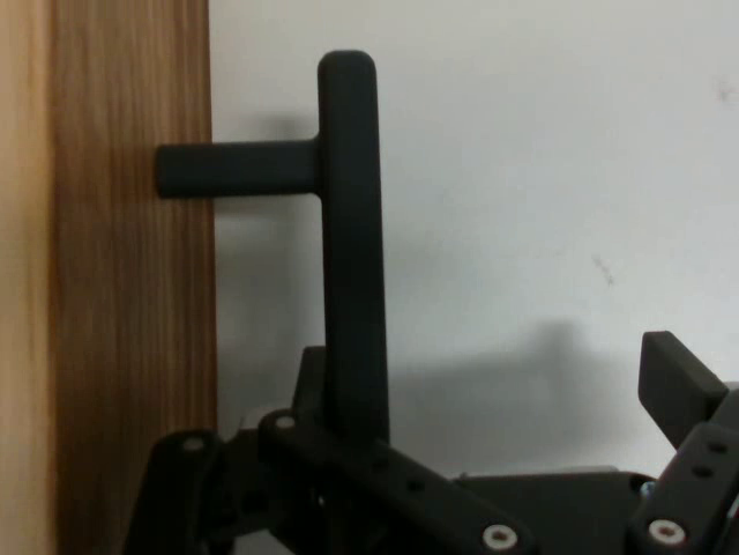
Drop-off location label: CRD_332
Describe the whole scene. A black bar handle sticks out from a brown wood-grain surface on the left, with a plain whitish surface behind it. Black gripper parts with visible screws reach in along the bottom, with one finger at the handle and the other off to the right. Soft shadows fall on the pale surface.
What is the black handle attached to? The brown wood-grain surface
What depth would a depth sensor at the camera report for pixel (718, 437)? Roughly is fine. 12 centimetres
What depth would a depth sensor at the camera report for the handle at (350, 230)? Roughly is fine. 16 centimetres
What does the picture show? It shows a black gripper beside a black bar handle mounted on a wood-grain surface.
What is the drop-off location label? The drop-off location label is CRD_332.
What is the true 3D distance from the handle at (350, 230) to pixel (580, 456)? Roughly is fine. 10 centimetres
